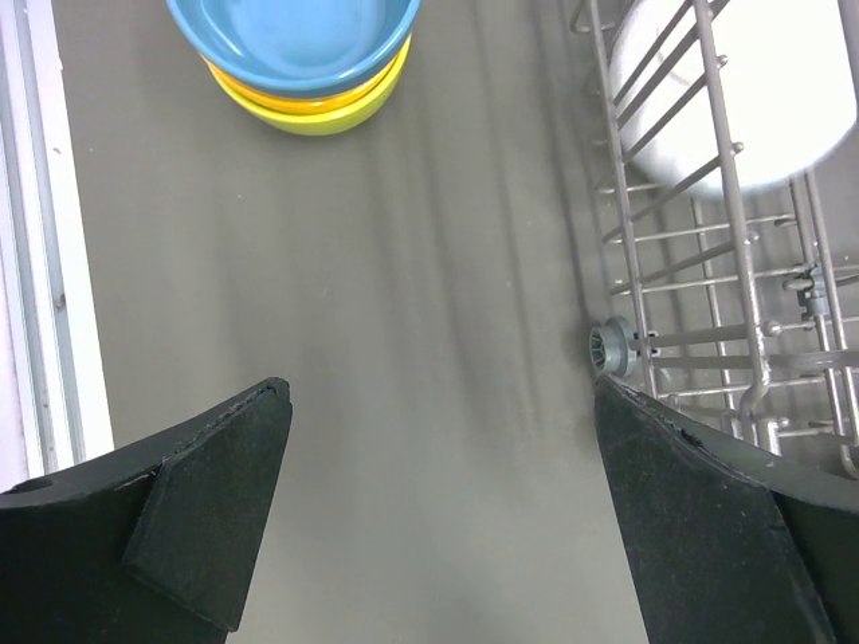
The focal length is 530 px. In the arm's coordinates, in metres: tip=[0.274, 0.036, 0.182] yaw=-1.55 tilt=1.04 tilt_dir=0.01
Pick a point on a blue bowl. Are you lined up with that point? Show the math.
Blue bowl: at (287, 47)
Going straight down, the gripper lands at: (440, 401)
Error right in the image ~ -0.076 m
Error up in the image ~ 0.175 m
Image right, in the arm's axes = (cos(yaw), sin(yaw)) = (cos(-1.55), sin(-1.55)) = (0.021, -1.000)
Image up, in the arm's axes = (-sin(yaw), cos(yaw)) = (1.000, 0.021)
Move = error right * image right + error up * image up = -0.076 * (0.021, -1.000) + 0.175 * (1.000, 0.021) = (0.173, 0.080) m
Target = tip + move = (0.274, 0.036) + (0.173, 0.080) = (0.447, 0.116) m
Distance to move = sqrt(0.173**2 + 0.080**2) = 0.191 m
Lined up (within 0.02 m)? 0.191 >= 0.02, so no
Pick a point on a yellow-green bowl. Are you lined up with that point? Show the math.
Yellow-green bowl: at (336, 121)
Going straight down, the gripper lands at: (440, 401)
Error right in the image ~ -0.054 m
Error up in the image ~ 0.144 m
Image right, in the arm's axes = (cos(yaw), sin(yaw)) = (cos(-1.55), sin(-1.55)) = (0.021, -1.000)
Image up, in the arm's axes = (-sin(yaw), cos(yaw)) = (1.000, 0.021)
Move = error right * image right + error up * image up = -0.054 * (0.021, -1.000) + 0.144 * (1.000, 0.021) = (0.143, 0.057) m
Target = tip + move = (0.274, 0.036) + (0.143, 0.057) = (0.417, 0.093) m
Distance to move = sqrt(0.143**2 + 0.057**2) = 0.154 m
Lined up (within 0.02 m)? 0.154 >= 0.02, so no
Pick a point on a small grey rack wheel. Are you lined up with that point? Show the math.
Small grey rack wheel: at (612, 352)
Going straight down, the gripper lands at: (440, 401)
Error right in the image ~ 0.094 m
Error up in the image ~ 0.025 m
Image right, in the arm's axes = (cos(yaw), sin(yaw)) = (cos(-1.55), sin(-1.55)) = (0.021, -1.000)
Image up, in the arm's axes = (-sin(yaw), cos(yaw)) = (1.000, 0.021)
Move = error right * image right + error up * image up = 0.094 * (0.021, -1.000) + 0.025 * (1.000, 0.021) = (0.027, -0.093) m
Target = tip + move = (0.274, 0.036) + (0.027, -0.093) = (0.301, -0.057) m
Distance to move = sqrt(0.027**2 + (-0.093)**2) = 0.097 m
Lined up (within 0.02 m)? 0.097 >= 0.02, so no
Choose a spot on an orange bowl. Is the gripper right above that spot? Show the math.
Orange bowl: at (290, 106)
Going straight down, the gripper lands at: (440, 401)
Error right in the image ~ -0.071 m
Error up in the image ~ 0.138 m
Image right, in the arm's axes = (cos(yaw), sin(yaw)) = (cos(-1.55), sin(-1.55)) = (0.021, -1.000)
Image up, in the arm's axes = (-sin(yaw), cos(yaw)) = (1.000, 0.021)
Move = error right * image right + error up * image up = -0.071 * (0.021, -1.000) + 0.138 * (1.000, 0.021) = (0.137, 0.074) m
Target = tip + move = (0.274, 0.036) + (0.137, 0.074) = (0.411, 0.110) m
Distance to move = sqrt(0.137**2 + 0.074**2) = 0.156 m
Lined up (within 0.02 m)? 0.156 >= 0.02, so no
